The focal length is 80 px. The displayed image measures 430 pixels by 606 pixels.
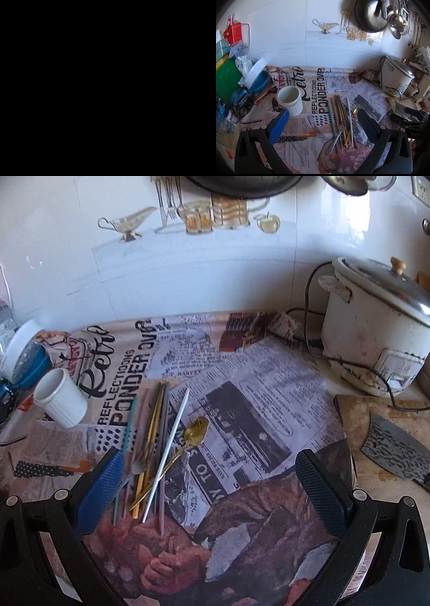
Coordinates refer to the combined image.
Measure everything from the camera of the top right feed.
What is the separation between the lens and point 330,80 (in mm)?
471

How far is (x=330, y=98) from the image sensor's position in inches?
14.97

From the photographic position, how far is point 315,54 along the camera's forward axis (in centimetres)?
42.5

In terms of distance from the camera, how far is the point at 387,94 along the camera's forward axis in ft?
1.373

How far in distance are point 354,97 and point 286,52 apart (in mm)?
433

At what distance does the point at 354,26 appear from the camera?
1.055 feet

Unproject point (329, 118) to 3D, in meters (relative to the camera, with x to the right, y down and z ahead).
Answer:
(0.023, 0.127, 0.306)

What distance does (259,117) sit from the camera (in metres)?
0.262

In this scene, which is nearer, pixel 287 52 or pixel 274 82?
pixel 287 52

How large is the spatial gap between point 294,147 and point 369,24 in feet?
1.975

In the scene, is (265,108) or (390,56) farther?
(390,56)

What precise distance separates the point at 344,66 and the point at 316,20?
31.7 centimetres

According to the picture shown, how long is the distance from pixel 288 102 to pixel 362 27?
49.1cm

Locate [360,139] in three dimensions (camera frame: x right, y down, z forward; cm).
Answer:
(14.3, 20.2, 24.2)

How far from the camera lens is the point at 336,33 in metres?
0.353

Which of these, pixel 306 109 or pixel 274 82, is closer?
pixel 306 109

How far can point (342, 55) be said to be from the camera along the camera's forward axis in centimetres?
44.5
